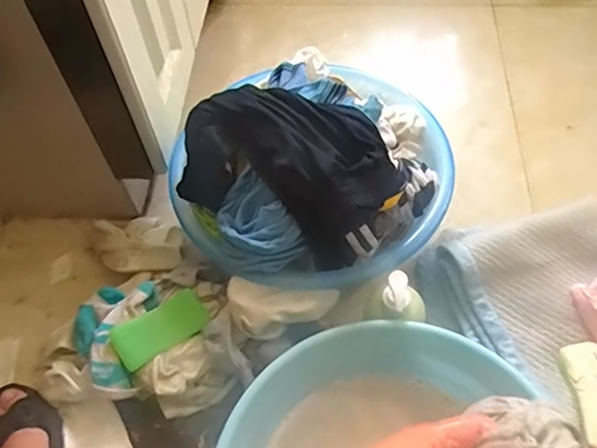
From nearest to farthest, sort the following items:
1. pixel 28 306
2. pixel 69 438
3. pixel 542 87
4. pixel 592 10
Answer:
pixel 69 438, pixel 28 306, pixel 542 87, pixel 592 10

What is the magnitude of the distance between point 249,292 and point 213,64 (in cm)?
56.5

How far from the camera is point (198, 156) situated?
67.1 cm

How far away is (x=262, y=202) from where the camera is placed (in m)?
0.635

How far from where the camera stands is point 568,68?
3.273 ft

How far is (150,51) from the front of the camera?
27.60 inches

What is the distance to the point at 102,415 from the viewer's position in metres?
0.676

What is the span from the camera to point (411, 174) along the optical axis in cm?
69.7

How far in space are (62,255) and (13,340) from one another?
0.436 ft

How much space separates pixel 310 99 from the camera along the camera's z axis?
680 millimetres

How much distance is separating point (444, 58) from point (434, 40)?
5.7 centimetres

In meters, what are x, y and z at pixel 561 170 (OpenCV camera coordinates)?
(0.415, -0.084, 0.873)

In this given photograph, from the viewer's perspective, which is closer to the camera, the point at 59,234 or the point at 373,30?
the point at 59,234

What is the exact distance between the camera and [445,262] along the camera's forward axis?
72.2 centimetres

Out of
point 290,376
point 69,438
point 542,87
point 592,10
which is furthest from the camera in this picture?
point 592,10

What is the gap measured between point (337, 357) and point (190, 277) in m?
0.233

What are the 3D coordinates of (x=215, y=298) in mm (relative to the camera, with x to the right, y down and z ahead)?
(-105, 94, 703)

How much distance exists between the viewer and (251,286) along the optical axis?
2.134 feet

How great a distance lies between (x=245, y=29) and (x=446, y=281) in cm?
65.3

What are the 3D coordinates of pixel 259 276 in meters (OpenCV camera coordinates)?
(-0.045, 0.061, 0.650)

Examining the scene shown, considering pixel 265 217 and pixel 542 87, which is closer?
pixel 265 217

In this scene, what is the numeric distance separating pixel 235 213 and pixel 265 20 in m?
0.589

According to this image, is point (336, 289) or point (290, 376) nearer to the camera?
point (290, 376)
